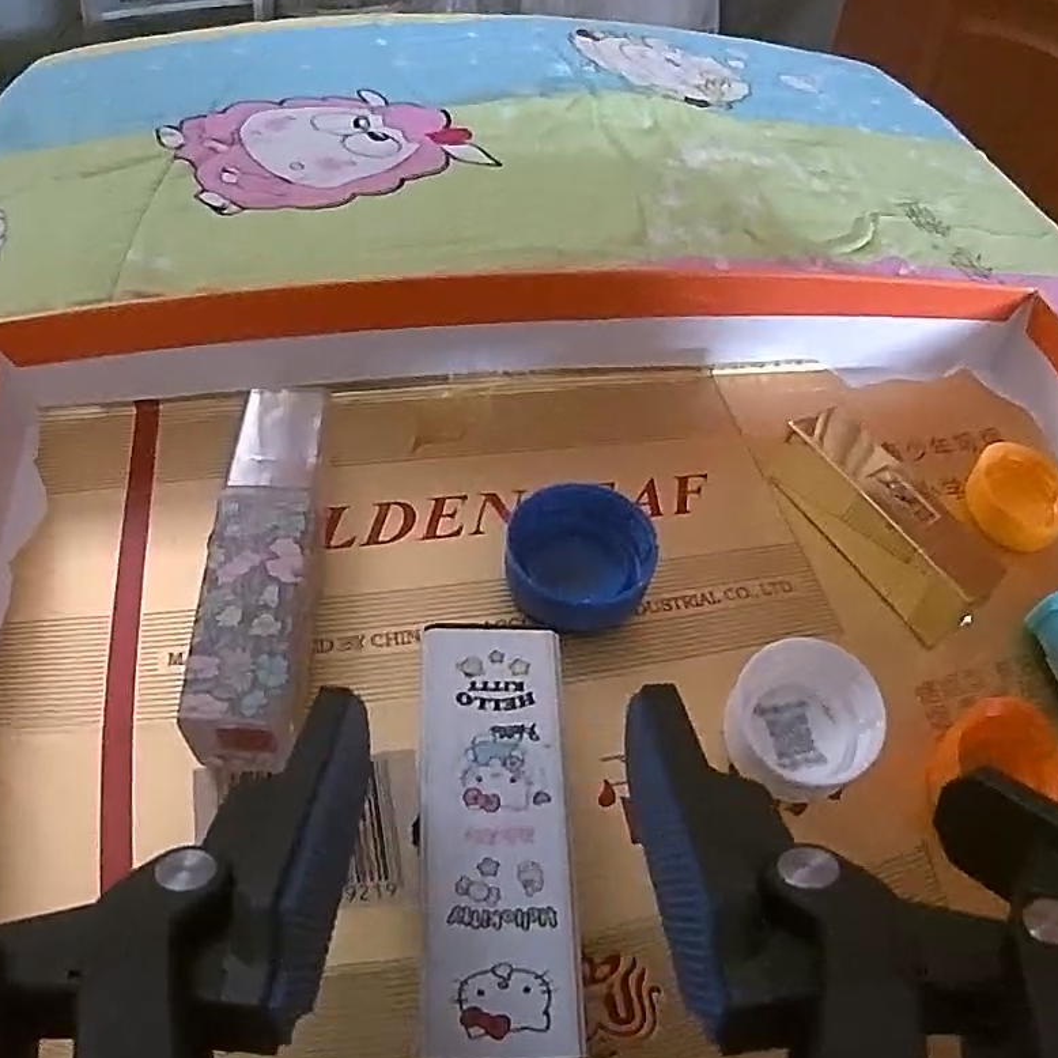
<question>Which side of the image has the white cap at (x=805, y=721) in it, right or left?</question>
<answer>Right</answer>
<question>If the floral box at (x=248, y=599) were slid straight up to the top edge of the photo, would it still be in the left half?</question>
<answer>Yes</answer>
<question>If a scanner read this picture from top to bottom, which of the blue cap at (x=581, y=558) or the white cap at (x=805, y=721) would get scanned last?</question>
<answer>The white cap</answer>
